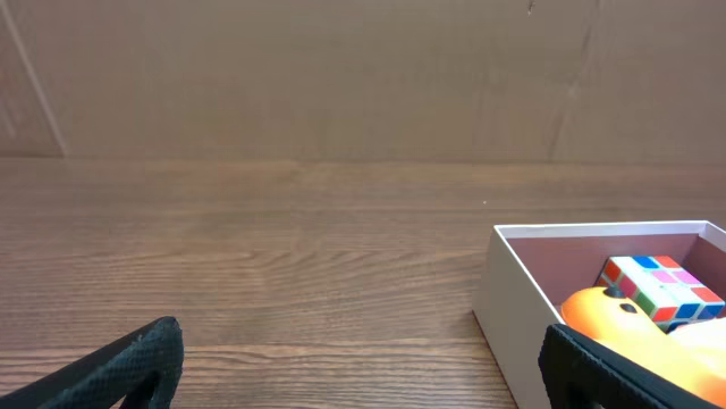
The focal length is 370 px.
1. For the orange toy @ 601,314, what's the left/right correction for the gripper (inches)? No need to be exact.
right 6
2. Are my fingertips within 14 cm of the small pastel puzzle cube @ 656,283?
no
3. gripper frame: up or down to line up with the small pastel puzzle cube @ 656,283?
down
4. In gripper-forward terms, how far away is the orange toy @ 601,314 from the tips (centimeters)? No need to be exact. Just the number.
12
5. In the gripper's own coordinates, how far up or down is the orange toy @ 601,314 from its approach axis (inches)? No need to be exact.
down 4
